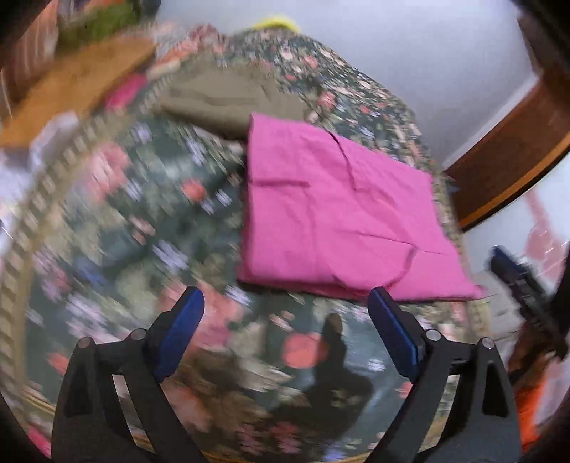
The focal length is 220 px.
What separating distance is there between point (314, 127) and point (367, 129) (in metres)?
0.190

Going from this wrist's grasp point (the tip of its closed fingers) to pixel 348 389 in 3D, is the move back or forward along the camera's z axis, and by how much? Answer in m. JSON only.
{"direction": "back", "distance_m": 0.022}

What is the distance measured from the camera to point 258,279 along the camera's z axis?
5.48 inches

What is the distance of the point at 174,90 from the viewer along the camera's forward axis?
0.217 metres

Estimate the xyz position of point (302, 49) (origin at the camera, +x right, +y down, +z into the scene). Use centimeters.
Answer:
(5.1, -53.8, 48.9)

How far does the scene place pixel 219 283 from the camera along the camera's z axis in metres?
0.163

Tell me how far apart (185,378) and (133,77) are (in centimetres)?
66.0

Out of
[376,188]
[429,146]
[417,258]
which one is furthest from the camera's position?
[429,146]

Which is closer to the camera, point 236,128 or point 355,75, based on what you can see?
point 236,128

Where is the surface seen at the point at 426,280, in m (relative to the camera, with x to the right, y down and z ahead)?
(0.122, 0.044, 0.158)

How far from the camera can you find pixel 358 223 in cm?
17.4

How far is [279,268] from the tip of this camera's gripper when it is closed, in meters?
0.014

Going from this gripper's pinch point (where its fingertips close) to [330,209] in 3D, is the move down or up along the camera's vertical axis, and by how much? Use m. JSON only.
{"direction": "up", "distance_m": 0.051}

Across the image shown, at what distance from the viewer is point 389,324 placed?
8.4 centimetres

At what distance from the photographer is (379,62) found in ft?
3.720

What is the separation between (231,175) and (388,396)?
0.237 metres

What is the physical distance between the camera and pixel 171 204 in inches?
6.50

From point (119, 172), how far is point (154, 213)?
5.4 cm

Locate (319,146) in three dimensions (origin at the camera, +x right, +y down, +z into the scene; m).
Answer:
(0.035, -0.086, 0.215)

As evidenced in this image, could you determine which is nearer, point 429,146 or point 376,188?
point 376,188

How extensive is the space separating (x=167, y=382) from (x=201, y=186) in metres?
0.161

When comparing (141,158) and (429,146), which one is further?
(429,146)

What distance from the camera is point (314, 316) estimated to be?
0.141 m

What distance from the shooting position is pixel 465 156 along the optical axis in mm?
1640

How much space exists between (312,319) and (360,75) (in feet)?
2.423

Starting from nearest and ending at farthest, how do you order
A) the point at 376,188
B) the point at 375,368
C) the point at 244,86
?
the point at 375,368 → the point at 376,188 → the point at 244,86

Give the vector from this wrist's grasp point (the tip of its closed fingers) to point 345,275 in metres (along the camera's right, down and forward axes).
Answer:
(0.040, -0.004, 0.011)
